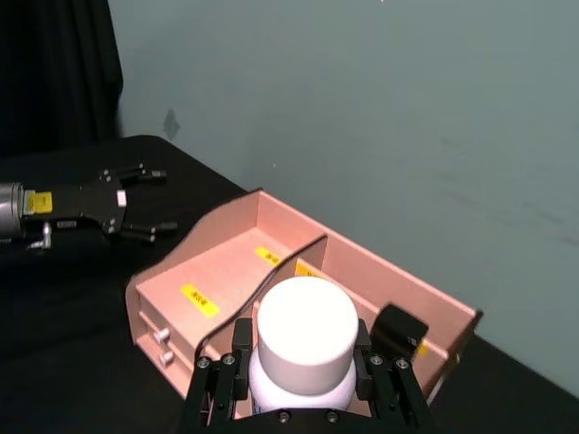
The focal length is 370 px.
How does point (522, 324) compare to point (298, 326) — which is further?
point (522, 324)

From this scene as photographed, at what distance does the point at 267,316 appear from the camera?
12.7 cm

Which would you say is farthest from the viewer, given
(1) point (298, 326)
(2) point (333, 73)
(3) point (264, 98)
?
(3) point (264, 98)

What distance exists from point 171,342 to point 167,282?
0.195ft

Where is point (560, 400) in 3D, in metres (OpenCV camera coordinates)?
(0.302, 0.205, 0.420)

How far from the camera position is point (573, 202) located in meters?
0.386

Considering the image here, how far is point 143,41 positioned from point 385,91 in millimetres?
619

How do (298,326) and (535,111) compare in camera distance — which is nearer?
(298,326)

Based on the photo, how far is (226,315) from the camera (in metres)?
0.358

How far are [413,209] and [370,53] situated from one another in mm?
214

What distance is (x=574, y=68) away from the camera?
35.1 cm

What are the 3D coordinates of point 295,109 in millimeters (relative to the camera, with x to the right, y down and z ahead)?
(9, -173, 597)

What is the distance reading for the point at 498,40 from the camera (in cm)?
38.4

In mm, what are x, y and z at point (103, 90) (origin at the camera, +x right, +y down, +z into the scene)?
(-474, -322, 933)

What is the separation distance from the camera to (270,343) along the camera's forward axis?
11.8 cm

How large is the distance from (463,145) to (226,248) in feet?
1.005

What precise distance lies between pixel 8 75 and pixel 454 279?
102.4 centimetres

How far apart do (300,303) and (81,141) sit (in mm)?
1028

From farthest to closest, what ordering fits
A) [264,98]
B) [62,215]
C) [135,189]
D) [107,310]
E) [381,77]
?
[135,189] → [264,98] → [381,77] → [107,310] → [62,215]

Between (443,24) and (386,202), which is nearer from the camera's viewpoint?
(443,24)

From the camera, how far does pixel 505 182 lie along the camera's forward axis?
423 millimetres

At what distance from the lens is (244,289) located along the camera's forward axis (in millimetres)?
391

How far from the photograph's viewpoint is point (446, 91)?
1.423 ft
